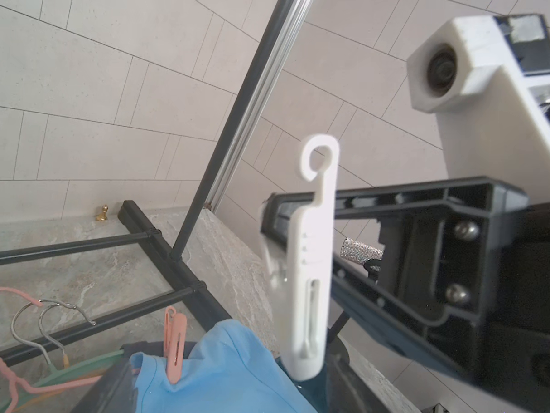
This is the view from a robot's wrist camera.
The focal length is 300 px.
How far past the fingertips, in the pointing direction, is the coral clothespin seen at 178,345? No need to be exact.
about 0.16m
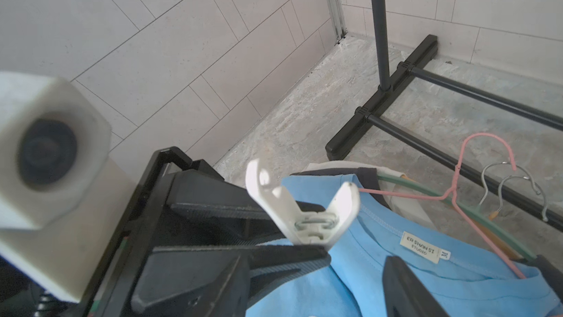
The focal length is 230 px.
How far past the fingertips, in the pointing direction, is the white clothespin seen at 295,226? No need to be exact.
about 0.01m
